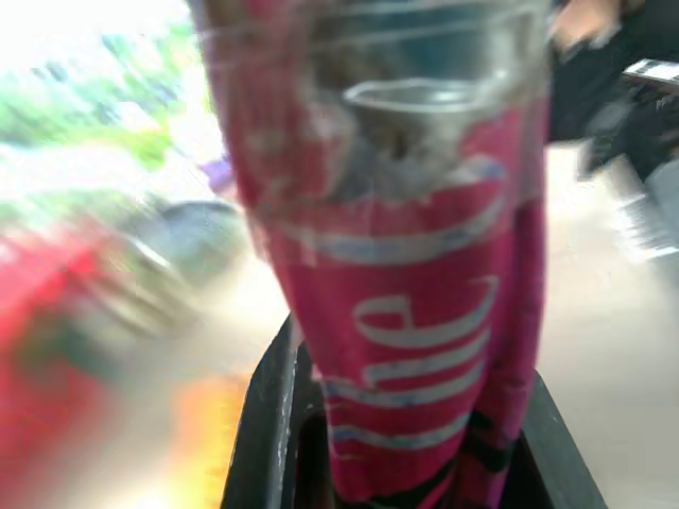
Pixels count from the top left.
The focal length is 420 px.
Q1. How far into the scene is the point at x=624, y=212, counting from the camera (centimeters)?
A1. 46.0 centimeters from the camera.

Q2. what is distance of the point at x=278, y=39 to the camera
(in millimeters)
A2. Somewhere near 61 millimeters.

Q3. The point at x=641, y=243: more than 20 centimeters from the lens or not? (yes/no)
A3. Yes

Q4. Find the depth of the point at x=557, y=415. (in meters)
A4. Close to 0.065 meters.

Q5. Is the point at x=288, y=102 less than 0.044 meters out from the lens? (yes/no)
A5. No

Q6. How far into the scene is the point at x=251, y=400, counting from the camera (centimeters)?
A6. The point at x=251, y=400 sits about 6.4 centimeters away.

